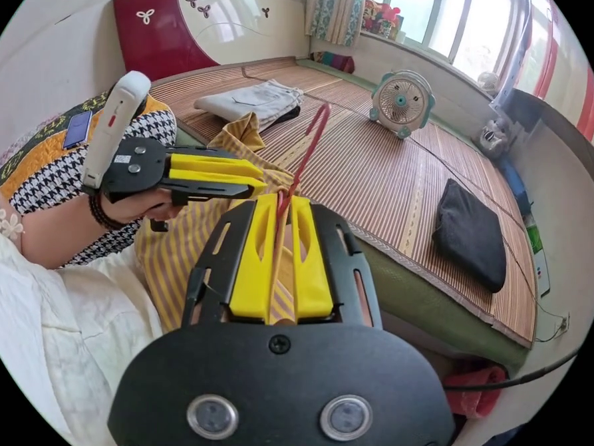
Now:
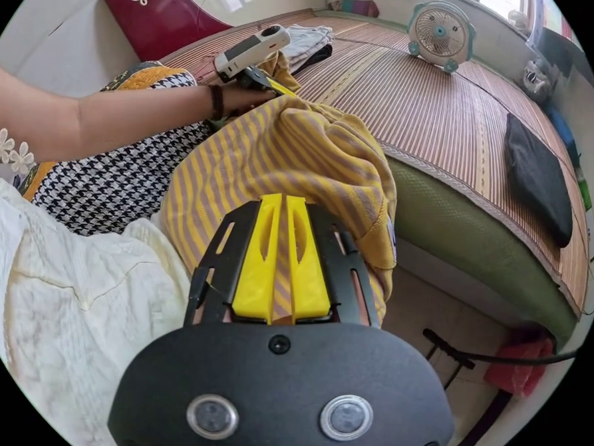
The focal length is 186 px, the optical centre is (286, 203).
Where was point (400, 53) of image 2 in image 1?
[361, 117]
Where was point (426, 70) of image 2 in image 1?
[380, 136]
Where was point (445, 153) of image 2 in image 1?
[376, 218]
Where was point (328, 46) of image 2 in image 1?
[297, 108]
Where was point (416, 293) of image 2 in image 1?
hidden
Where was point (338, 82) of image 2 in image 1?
[298, 145]
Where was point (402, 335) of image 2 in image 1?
hidden
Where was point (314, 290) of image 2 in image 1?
moved
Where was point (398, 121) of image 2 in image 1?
[341, 187]
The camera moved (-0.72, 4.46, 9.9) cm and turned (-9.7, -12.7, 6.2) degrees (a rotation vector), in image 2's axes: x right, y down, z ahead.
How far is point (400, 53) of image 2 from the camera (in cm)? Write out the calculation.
In image 1: (361, 117)
Lens distortion: too large to triangulate
Depth by eye ≈ 61.8 cm
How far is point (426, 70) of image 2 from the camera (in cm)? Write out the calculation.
In image 1: (380, 136)
Lens distortion: too large to triangulate
Depth by eye ≈ 53.6 cm
